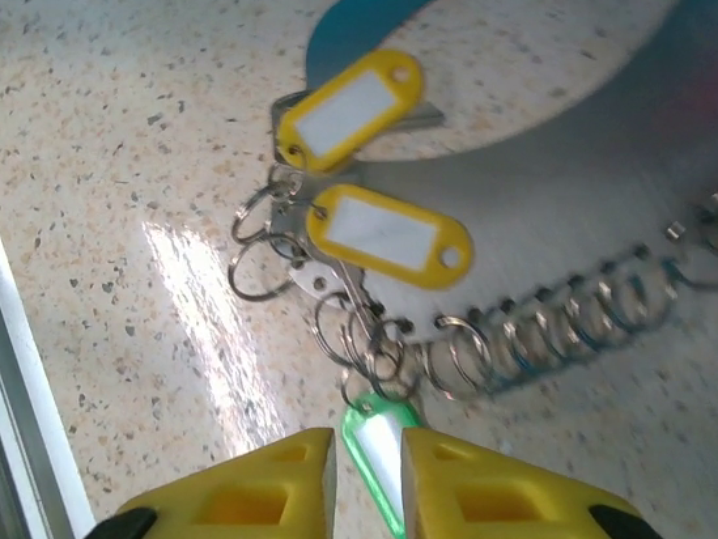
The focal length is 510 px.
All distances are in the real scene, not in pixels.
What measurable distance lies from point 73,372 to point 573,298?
15.8 cm

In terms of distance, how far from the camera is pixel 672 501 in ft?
0.448

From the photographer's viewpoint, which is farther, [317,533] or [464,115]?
[464,115]

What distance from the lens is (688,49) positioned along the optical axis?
0.473 ft

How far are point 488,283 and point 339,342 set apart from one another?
4.7 centimetres

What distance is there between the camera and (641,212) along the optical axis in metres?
0.142

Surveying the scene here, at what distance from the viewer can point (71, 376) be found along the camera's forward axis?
16.7 cm

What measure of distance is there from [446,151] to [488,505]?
107 mm

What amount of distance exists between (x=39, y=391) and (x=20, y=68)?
0.114 m

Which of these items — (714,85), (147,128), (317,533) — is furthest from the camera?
(147,128)

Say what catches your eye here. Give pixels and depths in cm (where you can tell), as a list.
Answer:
- green tag [382, 467]: 14.7 cm
- chain [555, 330]

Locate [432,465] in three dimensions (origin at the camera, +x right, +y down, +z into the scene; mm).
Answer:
(11, 29, 75)

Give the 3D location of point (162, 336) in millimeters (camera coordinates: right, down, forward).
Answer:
(-63, 21, 163)

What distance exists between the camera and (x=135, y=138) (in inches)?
6.72

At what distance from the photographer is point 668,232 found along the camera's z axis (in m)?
0.141

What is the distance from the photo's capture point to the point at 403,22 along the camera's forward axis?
0.159 metres

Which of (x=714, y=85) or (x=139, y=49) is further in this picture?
(x=139, y=49)

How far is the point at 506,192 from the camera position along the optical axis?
0.489 feet
